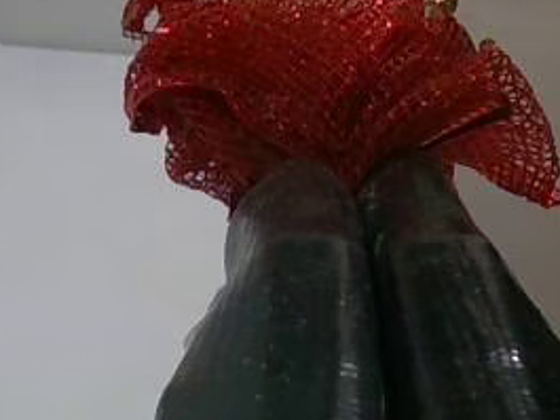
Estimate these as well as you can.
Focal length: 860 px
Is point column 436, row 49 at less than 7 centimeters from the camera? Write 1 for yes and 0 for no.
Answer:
0
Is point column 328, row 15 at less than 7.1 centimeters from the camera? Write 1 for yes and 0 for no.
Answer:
0
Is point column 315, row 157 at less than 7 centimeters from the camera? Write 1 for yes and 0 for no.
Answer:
0
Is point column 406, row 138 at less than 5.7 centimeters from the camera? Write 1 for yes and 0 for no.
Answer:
0
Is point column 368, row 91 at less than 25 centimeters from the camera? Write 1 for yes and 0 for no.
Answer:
1
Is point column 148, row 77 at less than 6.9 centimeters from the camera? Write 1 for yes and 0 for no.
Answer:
0
